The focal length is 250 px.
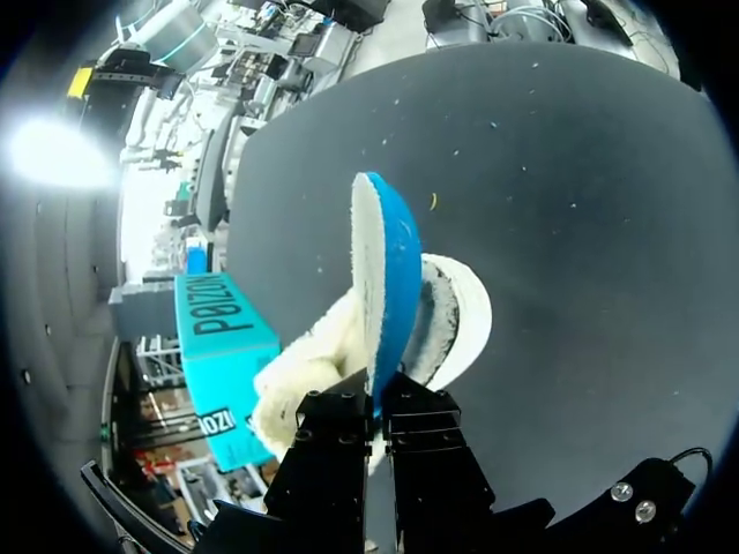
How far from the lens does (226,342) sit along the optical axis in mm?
297

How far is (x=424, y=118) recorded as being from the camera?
15.8 cm

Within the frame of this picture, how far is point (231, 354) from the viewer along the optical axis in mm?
285

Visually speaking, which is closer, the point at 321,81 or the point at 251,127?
the point at 251,127

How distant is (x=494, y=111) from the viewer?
0.120 m

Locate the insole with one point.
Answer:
(387, 278)

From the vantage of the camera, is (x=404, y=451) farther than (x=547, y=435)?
No

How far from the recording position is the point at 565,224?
103 mm

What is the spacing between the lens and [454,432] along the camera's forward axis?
0.217 ft

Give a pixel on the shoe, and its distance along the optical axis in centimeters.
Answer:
[461,315], 11.0 centimeters

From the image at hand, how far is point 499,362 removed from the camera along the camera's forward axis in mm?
134

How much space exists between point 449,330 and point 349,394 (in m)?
0.053

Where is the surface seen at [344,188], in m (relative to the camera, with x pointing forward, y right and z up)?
(0.226, -0.031, 0.093)

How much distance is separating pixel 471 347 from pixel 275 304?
0.305 metres

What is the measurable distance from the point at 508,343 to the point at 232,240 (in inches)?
24.41

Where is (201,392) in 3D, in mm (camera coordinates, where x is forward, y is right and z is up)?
(255, -248, -155)

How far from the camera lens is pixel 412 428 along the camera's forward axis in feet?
0.234

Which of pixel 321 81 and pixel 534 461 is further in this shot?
pixel 321 81

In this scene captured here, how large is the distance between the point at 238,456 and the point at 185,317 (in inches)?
10.80
